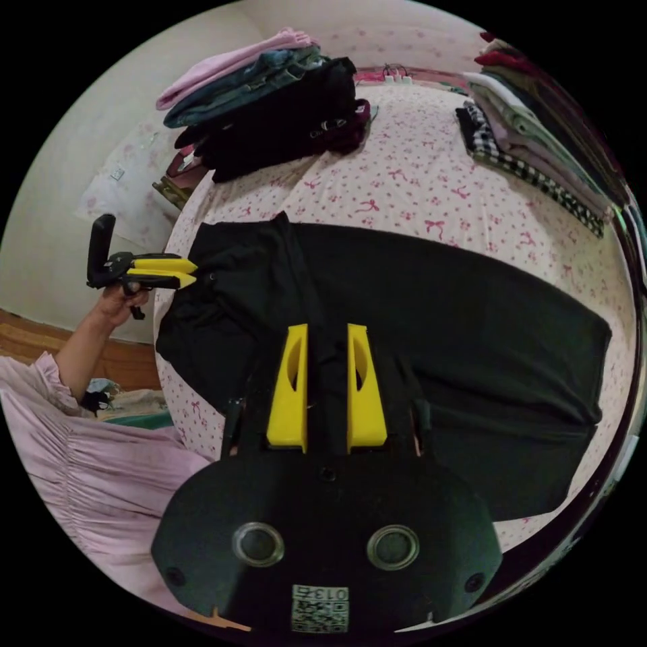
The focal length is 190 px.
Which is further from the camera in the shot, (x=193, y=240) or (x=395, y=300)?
(x=193, y=240)

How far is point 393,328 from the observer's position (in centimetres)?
20.6

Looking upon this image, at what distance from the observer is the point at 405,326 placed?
0.202 meters

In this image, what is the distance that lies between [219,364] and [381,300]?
0.846ft

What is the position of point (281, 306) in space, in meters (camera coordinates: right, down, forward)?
(-0.053, -0.028, 0.247)

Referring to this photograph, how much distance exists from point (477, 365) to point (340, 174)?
370 millimetres

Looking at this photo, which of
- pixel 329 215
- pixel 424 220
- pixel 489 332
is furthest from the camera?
pixel 329 215

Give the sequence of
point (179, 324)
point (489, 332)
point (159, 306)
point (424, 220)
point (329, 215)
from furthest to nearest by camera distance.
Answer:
point (159, 306), point (179, 324), point (329, 215), point (424, 220), point (489, 332)

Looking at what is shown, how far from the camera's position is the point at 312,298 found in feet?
0.786

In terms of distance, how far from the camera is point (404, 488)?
3.9 centimetres

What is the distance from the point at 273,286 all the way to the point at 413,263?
19.1cm

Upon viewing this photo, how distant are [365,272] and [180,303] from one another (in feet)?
1.216

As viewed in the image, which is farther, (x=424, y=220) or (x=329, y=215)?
(x=329, y=215)

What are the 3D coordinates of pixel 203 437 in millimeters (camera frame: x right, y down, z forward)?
(-218, 204, 274)

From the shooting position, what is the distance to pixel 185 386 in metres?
0.308

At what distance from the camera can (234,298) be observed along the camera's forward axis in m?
0.266

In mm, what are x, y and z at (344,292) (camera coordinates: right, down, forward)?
(29, -44, 232)

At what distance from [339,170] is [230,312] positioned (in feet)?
1.057

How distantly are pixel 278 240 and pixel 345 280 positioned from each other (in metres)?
0.129

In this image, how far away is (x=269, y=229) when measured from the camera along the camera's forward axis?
0.942ft

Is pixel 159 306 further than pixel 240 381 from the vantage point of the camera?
Yes

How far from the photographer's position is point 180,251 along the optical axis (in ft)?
1.305

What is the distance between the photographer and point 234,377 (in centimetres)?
26.0
